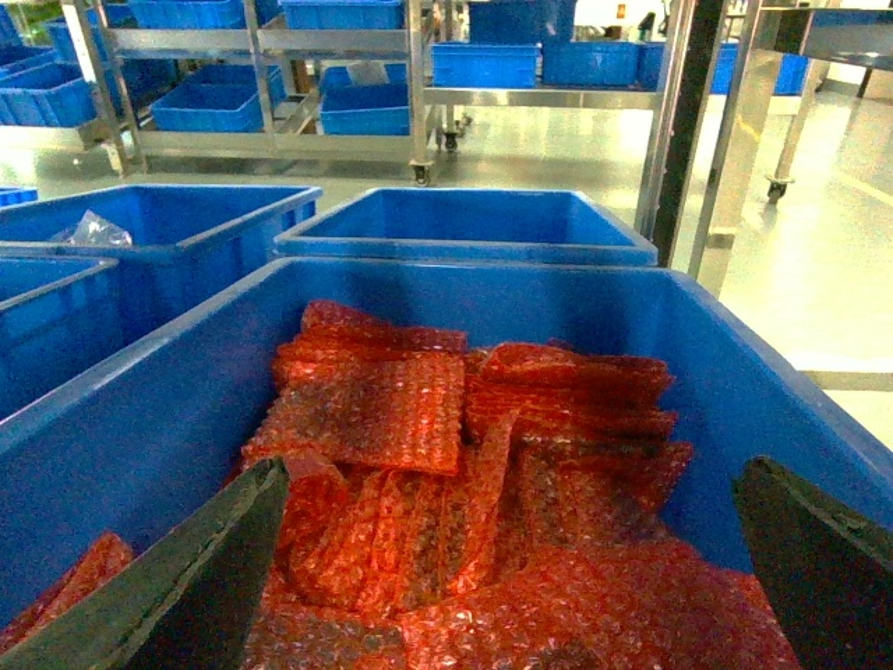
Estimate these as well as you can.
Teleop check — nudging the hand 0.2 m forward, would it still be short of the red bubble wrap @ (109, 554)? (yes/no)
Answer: No
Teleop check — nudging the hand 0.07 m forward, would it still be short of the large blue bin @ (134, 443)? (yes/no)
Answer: Yes
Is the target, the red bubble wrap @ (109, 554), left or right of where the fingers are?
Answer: left
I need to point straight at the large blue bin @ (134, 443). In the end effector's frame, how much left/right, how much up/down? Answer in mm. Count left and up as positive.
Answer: 171, -110
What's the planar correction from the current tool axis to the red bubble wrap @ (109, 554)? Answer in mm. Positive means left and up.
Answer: 158, -126
